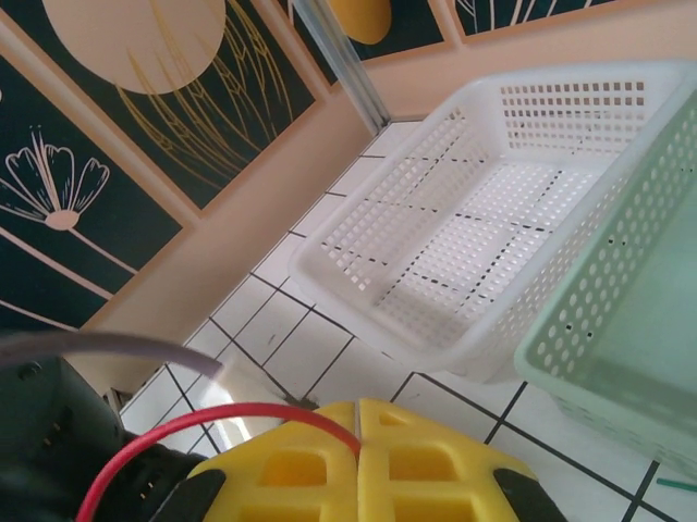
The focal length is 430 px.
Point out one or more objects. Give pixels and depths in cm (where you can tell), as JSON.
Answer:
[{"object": "white basket", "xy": [436, 338], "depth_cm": 43.1}, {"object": "walls", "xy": [110, 143], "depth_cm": 65.1}, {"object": "red cable", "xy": [219, 415]}]

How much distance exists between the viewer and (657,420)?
0.944ft

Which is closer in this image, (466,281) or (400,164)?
(466,281)

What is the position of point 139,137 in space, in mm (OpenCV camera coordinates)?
(-328, -202, 672)

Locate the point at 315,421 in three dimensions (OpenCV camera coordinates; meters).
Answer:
(-0.006, 0.027, 0.074)

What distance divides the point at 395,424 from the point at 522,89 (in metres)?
0.50

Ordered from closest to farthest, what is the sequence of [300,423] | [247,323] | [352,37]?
[300,423], [247,323], [352,37]

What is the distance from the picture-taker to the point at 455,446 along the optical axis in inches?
2.73

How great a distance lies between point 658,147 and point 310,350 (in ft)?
1.30

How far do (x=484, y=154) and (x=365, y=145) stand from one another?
0.32 metres

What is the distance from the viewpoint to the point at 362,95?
2.838ft

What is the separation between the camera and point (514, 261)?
0.44m

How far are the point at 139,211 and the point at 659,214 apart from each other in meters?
0.69

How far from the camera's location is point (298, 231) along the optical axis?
2.451ft

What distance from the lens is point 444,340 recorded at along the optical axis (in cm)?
42.3

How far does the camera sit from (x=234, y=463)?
6.5 cm

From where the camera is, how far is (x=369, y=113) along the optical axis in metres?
0.89

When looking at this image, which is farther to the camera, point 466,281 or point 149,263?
point 149,263
